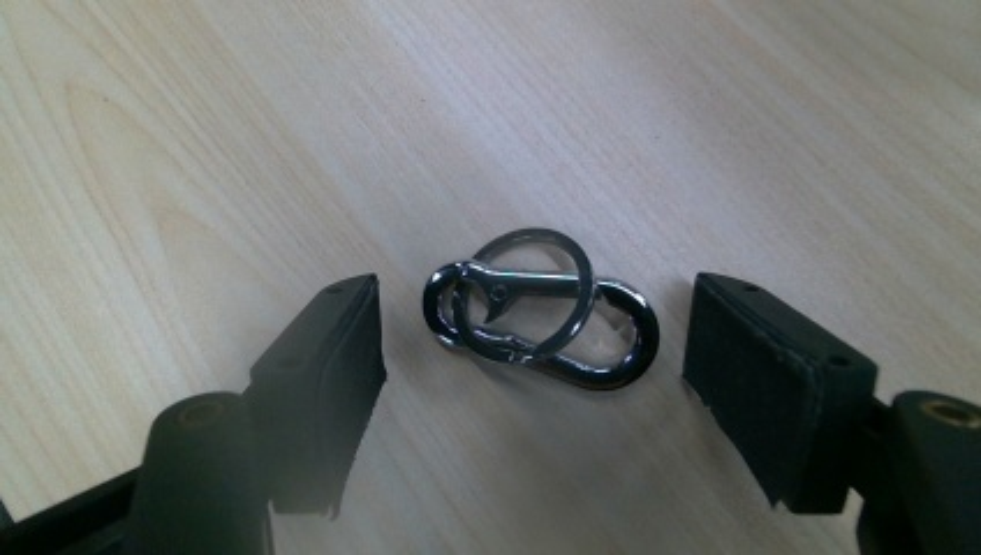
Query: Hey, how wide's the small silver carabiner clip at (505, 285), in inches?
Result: About 1.1 in
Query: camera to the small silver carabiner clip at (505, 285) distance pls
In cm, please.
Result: About 10.6 cm
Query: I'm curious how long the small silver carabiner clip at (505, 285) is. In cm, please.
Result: About 4.7 cm
